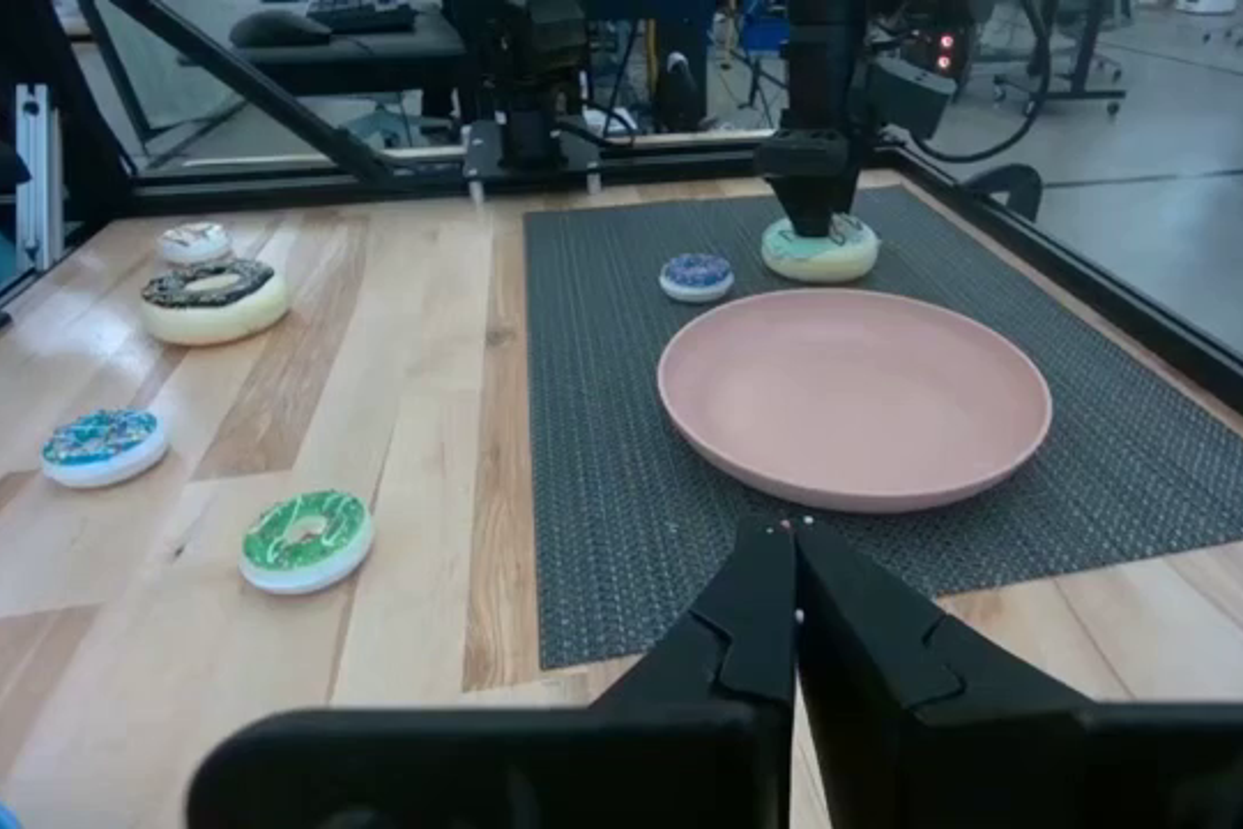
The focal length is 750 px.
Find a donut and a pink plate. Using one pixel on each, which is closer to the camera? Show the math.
Donut: pixel (212, 302), depth ~ 45.3 cm
Pink plate: pixel (850, 399), depth ~ 40.1 cm
Compare the depths: 40.1 < 45.3
Closer to the camera: pink plate
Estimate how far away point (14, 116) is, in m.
0.564
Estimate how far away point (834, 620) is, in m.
0.078
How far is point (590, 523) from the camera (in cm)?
32.9
